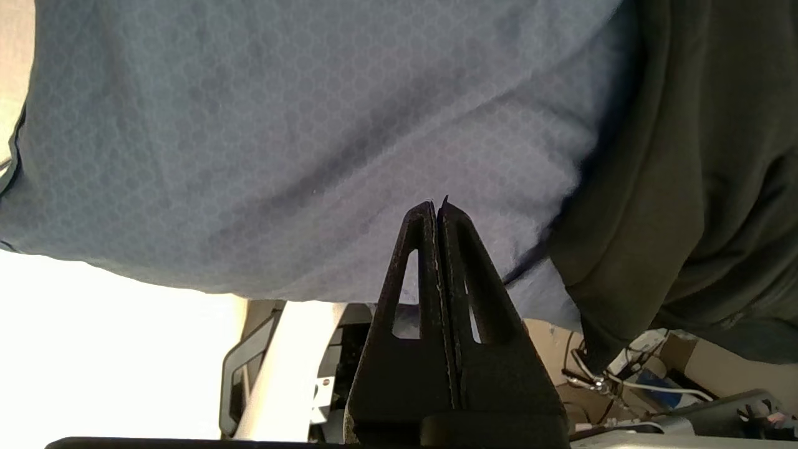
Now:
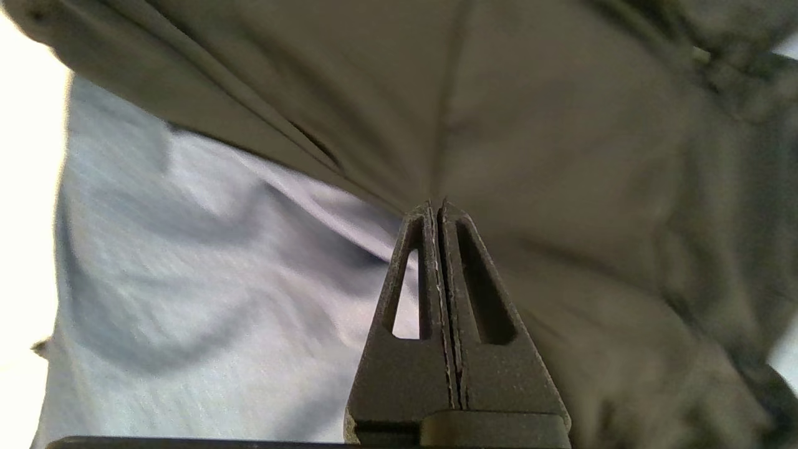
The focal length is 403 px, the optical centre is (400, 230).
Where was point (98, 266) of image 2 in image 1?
out of view
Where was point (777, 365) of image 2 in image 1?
out of view
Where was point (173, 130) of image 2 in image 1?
out of view
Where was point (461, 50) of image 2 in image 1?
out of view
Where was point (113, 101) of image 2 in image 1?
out of view
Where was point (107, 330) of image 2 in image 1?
out of view
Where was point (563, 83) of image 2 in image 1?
out of view
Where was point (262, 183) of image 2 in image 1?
out of view
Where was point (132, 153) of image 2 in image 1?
out of view
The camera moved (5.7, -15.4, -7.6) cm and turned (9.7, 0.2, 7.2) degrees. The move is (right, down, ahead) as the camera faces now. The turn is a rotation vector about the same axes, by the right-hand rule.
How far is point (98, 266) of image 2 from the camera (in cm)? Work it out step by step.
Match in image 1: out of view, so can't triangulate
Depth ≈ 21.2 cm
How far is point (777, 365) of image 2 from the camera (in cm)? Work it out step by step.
Match in image 1: out of view, so can't triangulate
Depth ≈ 35.3 cm
